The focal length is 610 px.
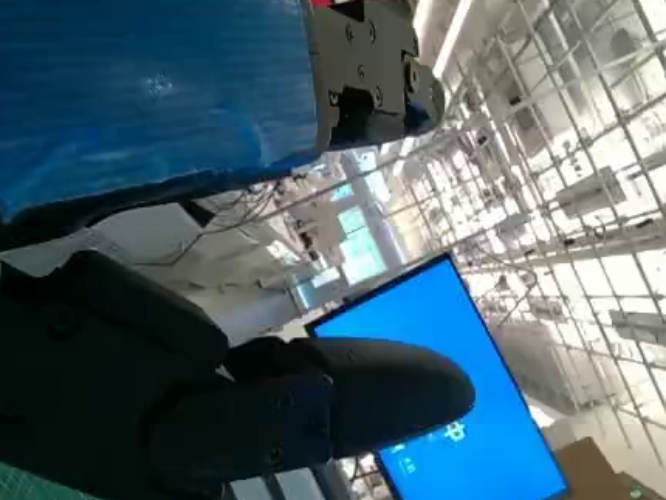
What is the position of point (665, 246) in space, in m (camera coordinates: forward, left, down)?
(3.652, -2.003, -0.018)

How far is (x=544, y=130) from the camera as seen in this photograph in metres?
4.692

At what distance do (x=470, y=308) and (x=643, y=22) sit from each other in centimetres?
266.4

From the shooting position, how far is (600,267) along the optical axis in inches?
182.72

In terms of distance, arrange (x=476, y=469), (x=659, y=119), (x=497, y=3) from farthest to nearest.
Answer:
(x=497, y=3), (x=659, y=119), (x=476, y=469)

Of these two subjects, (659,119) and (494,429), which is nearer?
(494,429)

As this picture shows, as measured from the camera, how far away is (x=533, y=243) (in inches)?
217.24

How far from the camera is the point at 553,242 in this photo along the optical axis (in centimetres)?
512.7

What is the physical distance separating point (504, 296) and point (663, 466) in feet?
6.263

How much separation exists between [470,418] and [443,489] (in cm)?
15.9

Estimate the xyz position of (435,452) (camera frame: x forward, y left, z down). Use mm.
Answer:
(1263, -217, 429)

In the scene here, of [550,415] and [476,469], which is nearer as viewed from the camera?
[476,469]

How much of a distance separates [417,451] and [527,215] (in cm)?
448.1

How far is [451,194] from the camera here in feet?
17.876

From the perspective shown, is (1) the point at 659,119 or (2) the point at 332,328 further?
(1) the point at 659,119

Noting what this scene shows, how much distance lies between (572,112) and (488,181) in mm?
1456

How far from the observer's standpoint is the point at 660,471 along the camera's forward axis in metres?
4.618

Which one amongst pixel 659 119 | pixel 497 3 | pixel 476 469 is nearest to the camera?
pixel 476 469

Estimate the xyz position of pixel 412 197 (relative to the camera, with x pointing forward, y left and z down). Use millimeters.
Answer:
(5428, -706, -463)

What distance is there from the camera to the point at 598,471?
12.571 ft

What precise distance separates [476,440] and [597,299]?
4.035 meters

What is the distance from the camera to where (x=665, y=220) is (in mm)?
3603

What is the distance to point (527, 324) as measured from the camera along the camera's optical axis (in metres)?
5.647
